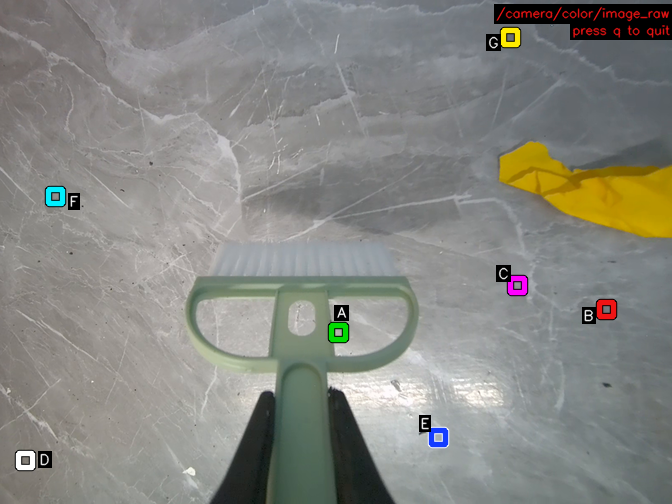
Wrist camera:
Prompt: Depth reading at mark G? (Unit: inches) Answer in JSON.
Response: {"value_in": 6.8}

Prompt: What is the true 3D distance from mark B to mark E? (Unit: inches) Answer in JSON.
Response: {"value_in": 4.7}

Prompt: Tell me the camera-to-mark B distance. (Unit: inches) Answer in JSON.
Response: {"value_in": 6.9}

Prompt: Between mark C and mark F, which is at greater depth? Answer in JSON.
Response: {"value": "mark F"}

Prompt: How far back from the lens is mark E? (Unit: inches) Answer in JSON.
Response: {"value_in": 7.7}

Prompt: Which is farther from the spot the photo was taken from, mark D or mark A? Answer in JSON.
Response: {"value": "mark D"}

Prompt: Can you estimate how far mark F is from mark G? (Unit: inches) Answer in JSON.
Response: {"value_in": 15.4}

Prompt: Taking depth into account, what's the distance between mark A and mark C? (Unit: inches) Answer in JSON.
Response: {"value_in": 4.5}

